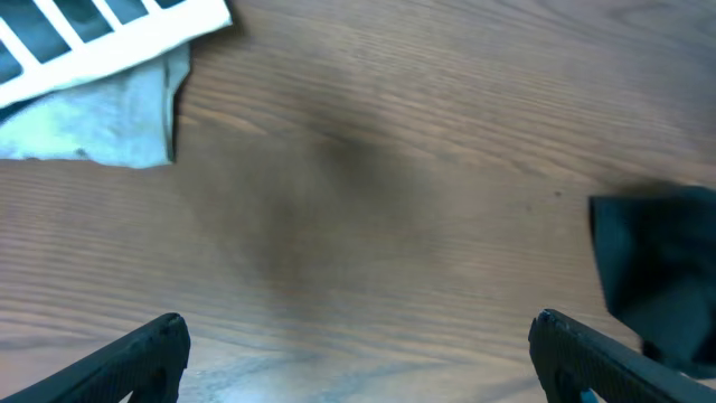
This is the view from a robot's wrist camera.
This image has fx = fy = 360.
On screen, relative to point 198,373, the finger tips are higher.
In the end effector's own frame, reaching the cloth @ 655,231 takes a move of 28.7 cm to the right, 10.7 cm down and 23.2 cm forward.
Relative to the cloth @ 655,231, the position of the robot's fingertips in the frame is lower.
